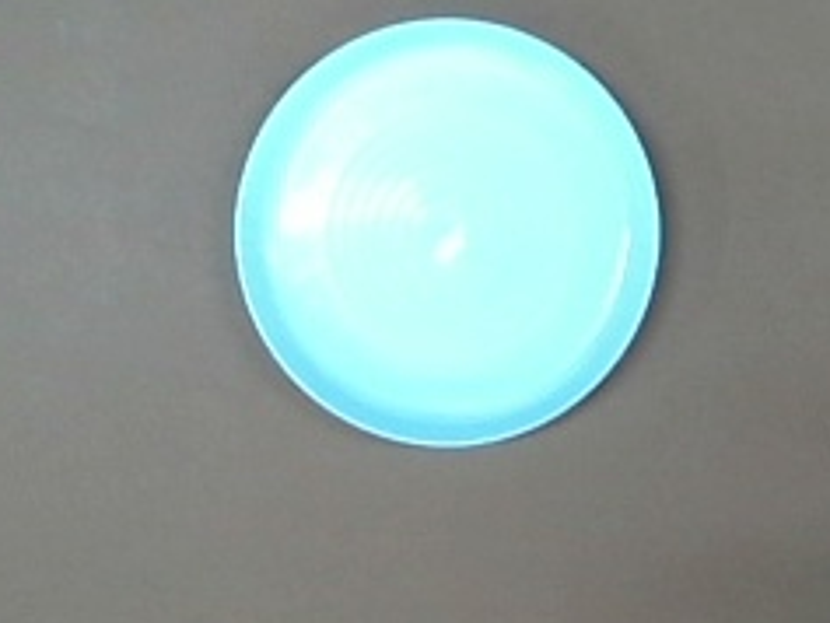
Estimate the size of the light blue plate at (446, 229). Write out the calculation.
Real span ~ 18.5 cm
Opposite edges: (296, 81), (596, 380)
Apparent span = sqrt((596 - 296)**2 + (380 - 81)**2) = 424 px
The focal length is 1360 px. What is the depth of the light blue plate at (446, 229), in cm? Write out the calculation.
Depth = focal length * real span / apparent span = 1360 * 18.5 / 424 = 59.3 cm
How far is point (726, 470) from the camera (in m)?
0.612
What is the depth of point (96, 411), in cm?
62.2
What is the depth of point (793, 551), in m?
0.614
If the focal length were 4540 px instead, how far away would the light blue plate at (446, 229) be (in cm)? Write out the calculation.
Depth = focal length * real span / apparent span = 4540 * 18.5 / 424 = 198.1 cm
